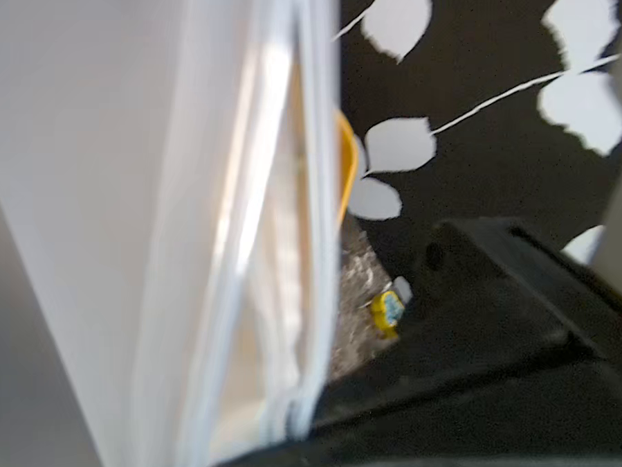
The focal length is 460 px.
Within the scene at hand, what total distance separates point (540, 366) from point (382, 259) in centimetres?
70.5

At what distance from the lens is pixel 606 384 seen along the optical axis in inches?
3.69

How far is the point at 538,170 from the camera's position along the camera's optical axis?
0.667 meters

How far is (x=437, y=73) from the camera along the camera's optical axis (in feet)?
2.172

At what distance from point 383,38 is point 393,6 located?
0.115 ft

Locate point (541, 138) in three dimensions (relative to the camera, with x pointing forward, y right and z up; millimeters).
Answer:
(650, 252, 100)

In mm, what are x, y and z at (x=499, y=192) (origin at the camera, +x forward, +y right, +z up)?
(692, 225, 46)

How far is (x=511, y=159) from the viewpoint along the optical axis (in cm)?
67.1

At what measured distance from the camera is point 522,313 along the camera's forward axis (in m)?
0.105

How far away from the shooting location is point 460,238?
0.123 metres

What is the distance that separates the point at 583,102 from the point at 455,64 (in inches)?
5.31

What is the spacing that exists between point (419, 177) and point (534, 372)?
25.21 inches

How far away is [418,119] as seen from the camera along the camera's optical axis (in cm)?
69.3

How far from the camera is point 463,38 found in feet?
2.091

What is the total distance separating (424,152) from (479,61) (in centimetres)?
11.8

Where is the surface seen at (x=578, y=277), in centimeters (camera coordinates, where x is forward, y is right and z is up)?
(12.5, 5.6, -1.0)

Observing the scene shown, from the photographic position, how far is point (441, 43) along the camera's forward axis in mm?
647
